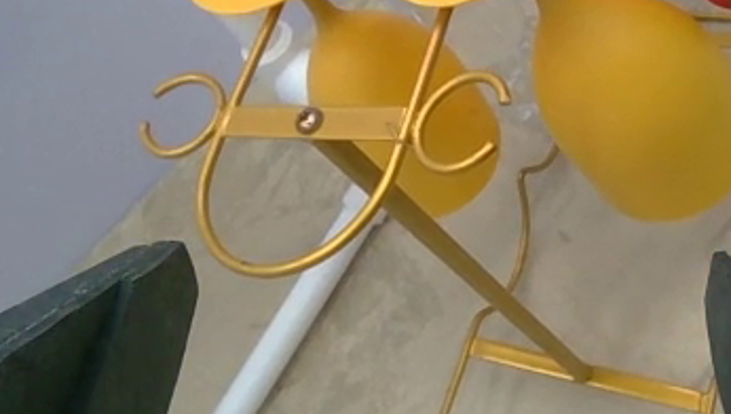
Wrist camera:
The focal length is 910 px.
The spot at pixel [189, 309] has a depth from the camera of 152mm.
The spot at pixel [497, 55] appears at a camera distance of 702mm.
From where the picture was taken, the spot at pixel [172, 55] is about 761mm away.
As far as I can tell, the spot at pixel [508, 41] is 704mm from the camera.
Looking through the camera, the spot at pixel [375, 294] is about 663mm away.
The camera's distance to the spot at pixel [159, 374] comes out to 140mm.
